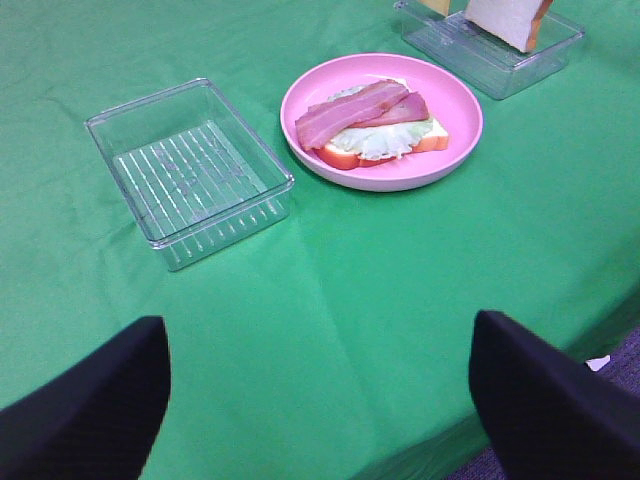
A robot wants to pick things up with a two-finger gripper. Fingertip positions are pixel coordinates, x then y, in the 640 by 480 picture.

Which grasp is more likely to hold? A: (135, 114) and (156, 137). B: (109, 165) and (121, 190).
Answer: A

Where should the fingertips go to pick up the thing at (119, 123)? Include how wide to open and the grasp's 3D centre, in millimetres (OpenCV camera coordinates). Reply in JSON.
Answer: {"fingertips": [[121, 219], [145, 207]], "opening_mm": 22, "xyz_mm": [-168, -4, 453]}

